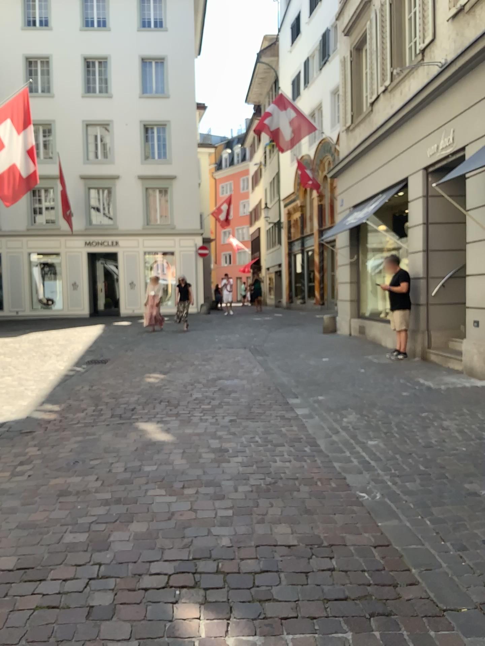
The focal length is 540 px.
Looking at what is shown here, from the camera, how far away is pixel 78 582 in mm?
2295

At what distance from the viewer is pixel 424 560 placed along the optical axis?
2.51 metres

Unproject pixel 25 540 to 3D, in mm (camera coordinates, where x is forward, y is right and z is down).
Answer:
(2695, -1094, 1098)

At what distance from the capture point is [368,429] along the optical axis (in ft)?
15.0

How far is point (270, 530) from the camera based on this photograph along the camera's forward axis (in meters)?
2.78

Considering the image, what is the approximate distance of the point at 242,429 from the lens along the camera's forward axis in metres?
4.64

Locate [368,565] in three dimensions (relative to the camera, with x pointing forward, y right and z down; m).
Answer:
(2.45, 0.57, 1.12)

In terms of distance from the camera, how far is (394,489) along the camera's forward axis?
3348 mm

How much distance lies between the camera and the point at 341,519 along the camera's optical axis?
292cm

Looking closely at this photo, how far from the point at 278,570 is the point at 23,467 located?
2.22 meters

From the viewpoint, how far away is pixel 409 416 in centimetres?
486

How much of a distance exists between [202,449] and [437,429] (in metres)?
1.96

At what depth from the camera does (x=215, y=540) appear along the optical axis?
2.67 m

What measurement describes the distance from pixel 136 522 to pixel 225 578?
714 millimetres

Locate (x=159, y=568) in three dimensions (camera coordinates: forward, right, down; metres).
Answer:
(2.41, -0.38, 1.11)
